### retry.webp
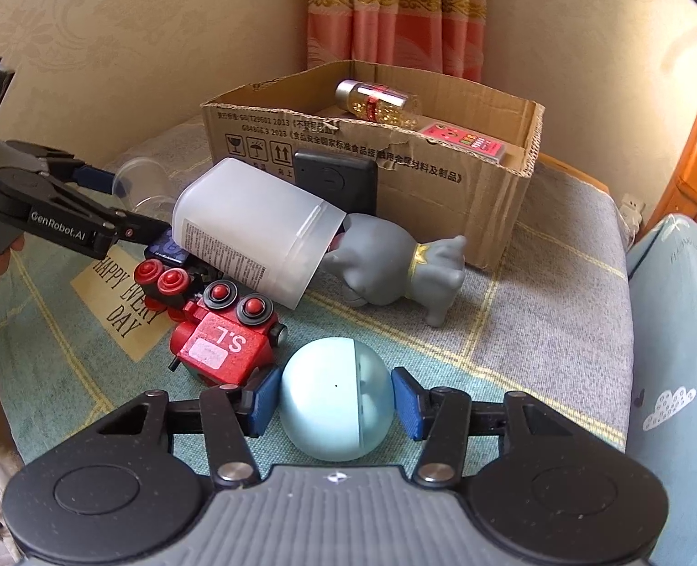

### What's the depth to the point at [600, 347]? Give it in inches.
7.0

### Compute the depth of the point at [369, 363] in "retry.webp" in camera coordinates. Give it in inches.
5.0

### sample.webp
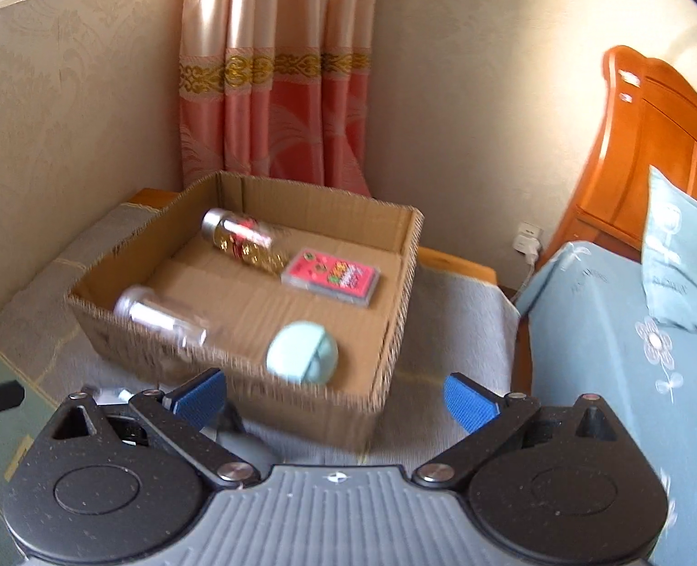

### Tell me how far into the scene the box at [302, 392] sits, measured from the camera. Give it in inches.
7.1

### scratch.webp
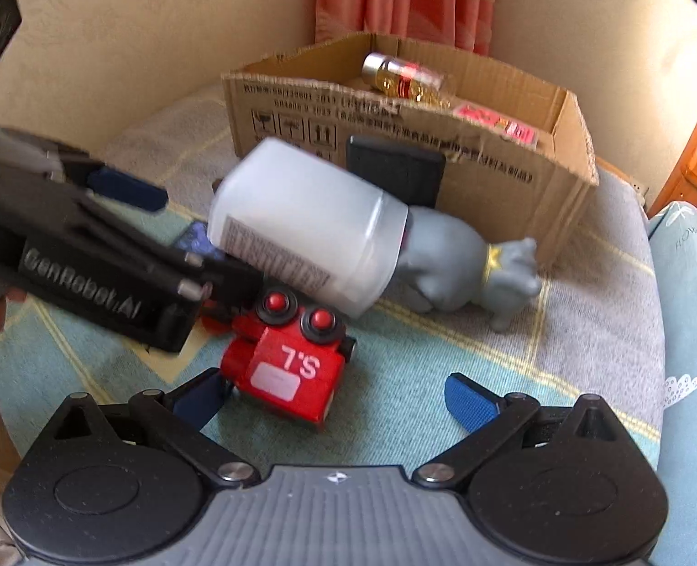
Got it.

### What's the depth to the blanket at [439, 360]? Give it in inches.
6.4

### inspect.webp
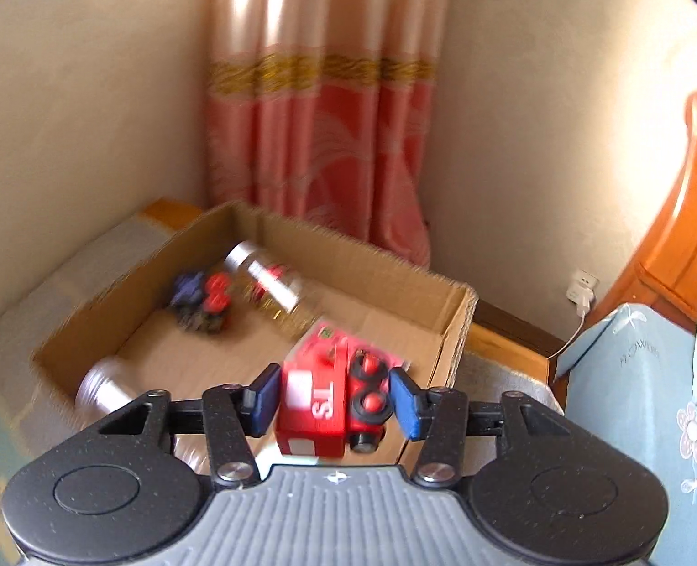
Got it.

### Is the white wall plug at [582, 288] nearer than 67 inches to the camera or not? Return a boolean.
true

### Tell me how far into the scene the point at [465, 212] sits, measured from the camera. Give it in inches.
37.6

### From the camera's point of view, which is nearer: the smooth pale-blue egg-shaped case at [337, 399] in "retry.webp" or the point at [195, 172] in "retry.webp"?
smooth pale-blue egg-shaped case at [337, 399] in "retry.webp"

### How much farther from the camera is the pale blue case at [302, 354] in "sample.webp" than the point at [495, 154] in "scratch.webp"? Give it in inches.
3.5

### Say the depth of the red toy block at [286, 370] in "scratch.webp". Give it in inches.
5.0

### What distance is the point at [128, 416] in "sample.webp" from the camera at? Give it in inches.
2.8

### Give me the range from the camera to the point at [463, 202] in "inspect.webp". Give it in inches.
36.9

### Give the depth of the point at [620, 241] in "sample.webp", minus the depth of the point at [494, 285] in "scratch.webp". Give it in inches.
23.2

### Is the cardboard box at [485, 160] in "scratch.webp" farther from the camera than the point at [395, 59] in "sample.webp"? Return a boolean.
false

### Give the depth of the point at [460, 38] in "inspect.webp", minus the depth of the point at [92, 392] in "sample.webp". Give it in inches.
17.9

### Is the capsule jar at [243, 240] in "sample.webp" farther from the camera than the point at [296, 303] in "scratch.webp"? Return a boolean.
true

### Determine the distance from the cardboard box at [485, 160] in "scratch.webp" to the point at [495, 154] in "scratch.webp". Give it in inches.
0.3

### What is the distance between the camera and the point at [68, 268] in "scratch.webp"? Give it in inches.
2.3

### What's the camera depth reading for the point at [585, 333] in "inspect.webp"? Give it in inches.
29.7

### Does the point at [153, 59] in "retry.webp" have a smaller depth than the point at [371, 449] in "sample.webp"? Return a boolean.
false

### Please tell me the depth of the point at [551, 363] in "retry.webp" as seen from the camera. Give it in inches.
6.8

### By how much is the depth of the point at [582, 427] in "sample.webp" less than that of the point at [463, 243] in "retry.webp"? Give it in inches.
4.1

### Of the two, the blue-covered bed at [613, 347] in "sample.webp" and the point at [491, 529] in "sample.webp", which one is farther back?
blue-covered bed at [613, 347] in "sample.webp"

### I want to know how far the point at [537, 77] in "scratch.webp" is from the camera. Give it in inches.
30.0

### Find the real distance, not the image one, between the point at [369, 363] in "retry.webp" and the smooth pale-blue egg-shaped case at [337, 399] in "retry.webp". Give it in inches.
0.8

